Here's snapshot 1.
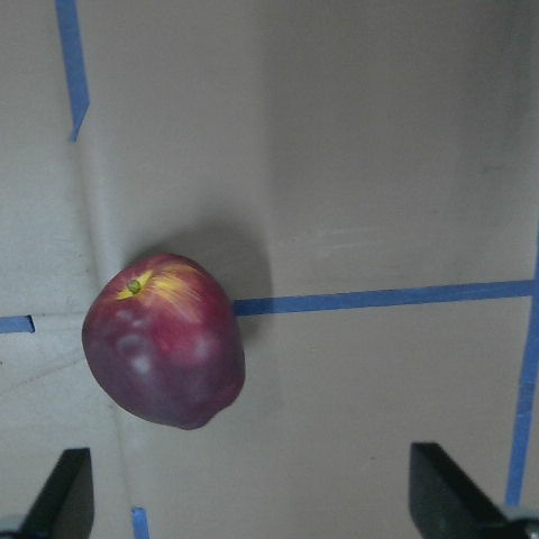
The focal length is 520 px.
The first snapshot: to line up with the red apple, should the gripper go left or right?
left

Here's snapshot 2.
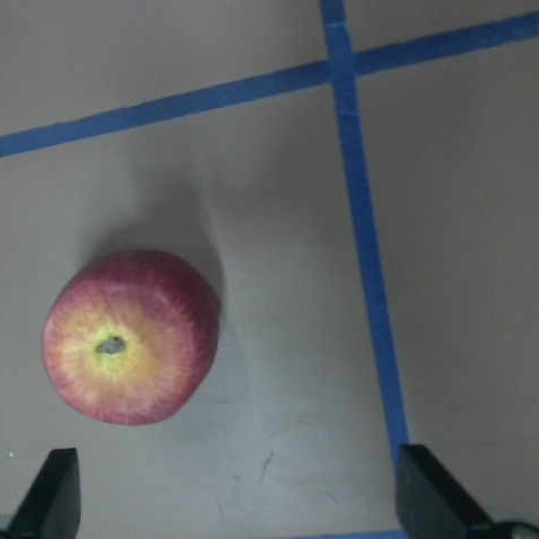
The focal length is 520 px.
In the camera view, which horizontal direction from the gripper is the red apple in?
left

